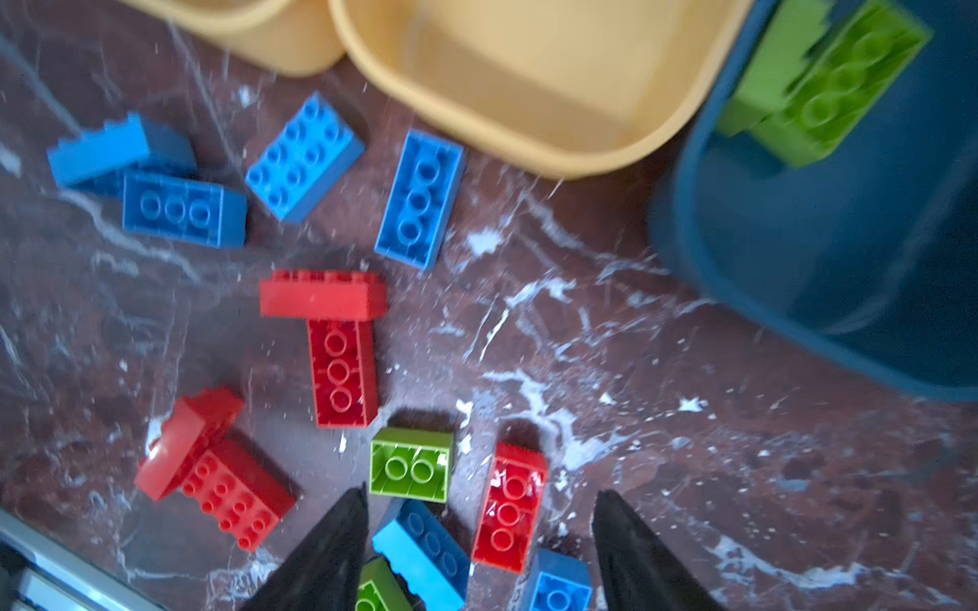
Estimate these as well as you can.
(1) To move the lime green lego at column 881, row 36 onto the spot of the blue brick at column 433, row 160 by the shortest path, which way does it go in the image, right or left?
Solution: Left.
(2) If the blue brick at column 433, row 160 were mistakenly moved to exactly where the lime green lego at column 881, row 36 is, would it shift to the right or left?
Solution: Right.
